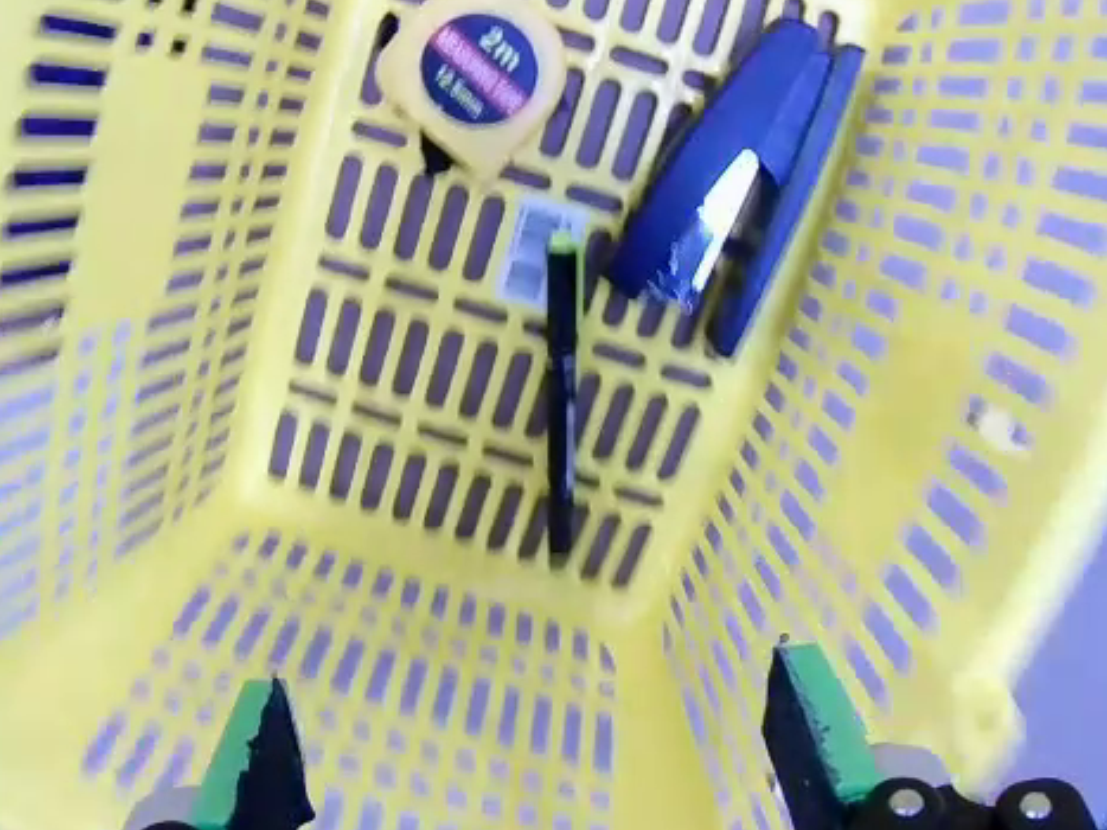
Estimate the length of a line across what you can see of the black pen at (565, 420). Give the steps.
Physical size ≈ 12.9 cm
Endpoints: (565, 233), (565, 556)
Size in pixels = 556 − 233 = 323 px
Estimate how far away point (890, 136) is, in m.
0.25
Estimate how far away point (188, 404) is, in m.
0.29
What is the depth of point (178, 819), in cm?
10.4
